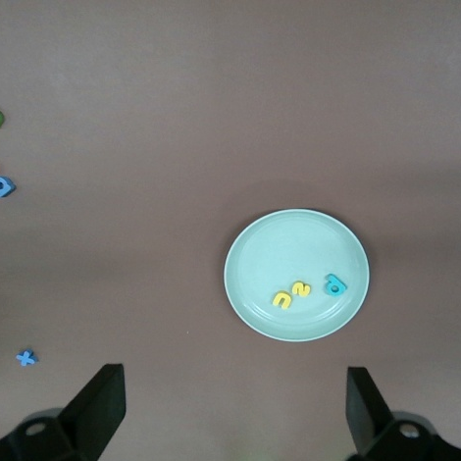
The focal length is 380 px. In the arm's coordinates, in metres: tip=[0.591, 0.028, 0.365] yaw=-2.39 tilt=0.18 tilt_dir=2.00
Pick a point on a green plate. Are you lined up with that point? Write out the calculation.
Green plate: at (282, 251)
Where the gripper would land: (268, 204)
Error right in the image ≈ 0.019 m
Error up in the image ≈ -0.067 m
Image right, in the arm's axes = (cos(yaw), sin(yaw)) = (cos(-2.39), sin(-2.39)) = (-0.731, -0.683)
Image up, in the arm's axes = (-sin(yaw), cos(yaw)) = (0.683, -0.731)
Move = error right × image right + error up × image up = 0.019 × (-0.731, -0.683) + (-0.067) × (0.683, -0.731) = (-0.060, 0.036) m
Goal = tip + move = (0.591, 0.028) + (-0.060, 0.036) = (0.531, 0.064) m
Length of the move = √((-0.060)² + 0.036²) = 0.070 m
Lined up (within 0.02 m)? 0.070 ≥ 0.02, so no
